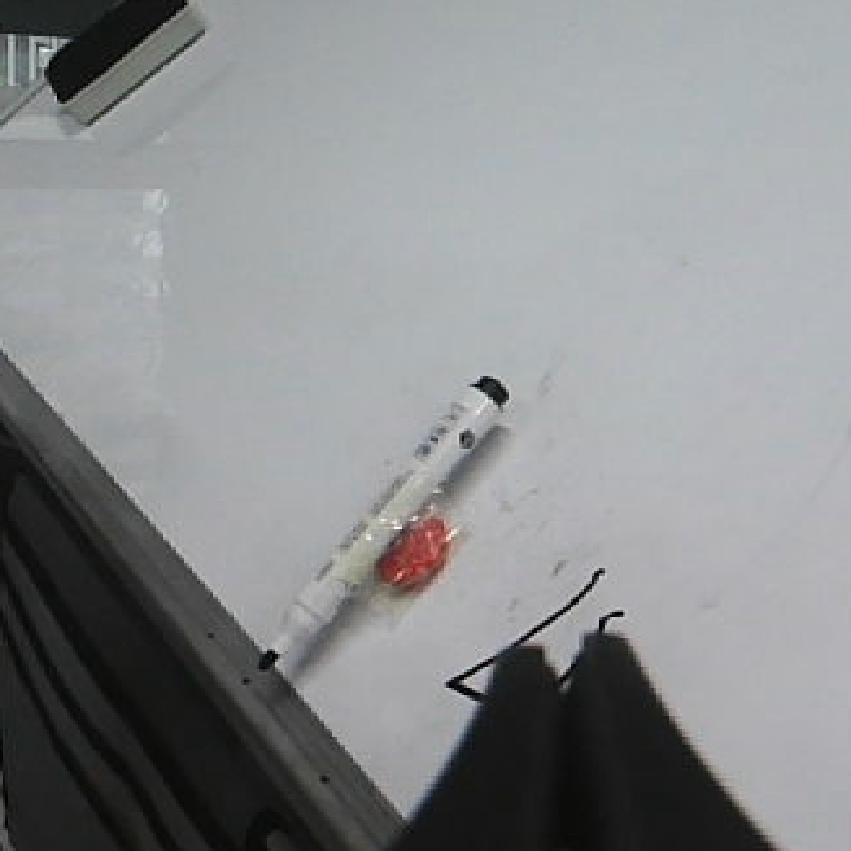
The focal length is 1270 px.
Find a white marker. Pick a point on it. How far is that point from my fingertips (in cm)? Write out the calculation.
Where the fingertips would meet: at (575, 735), depth ≈ 11.7 cm
White marker: at (473, 416), depth ≈ 45.2 cm
Ahead = object depth - fingertip depth = 45.2 - 11.7 = 33.5 cm
Right of the fingertips ≈ -3.4 cm
Down from the fingertips ≈ -2.3 cm
Distance = √(ahead² + right² + down²) = √(33.5² + (-3.4)² + (-2.3)²) = 33.8 cm
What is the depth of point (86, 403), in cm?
62.7
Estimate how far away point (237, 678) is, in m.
0.457
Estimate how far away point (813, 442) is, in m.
0.407
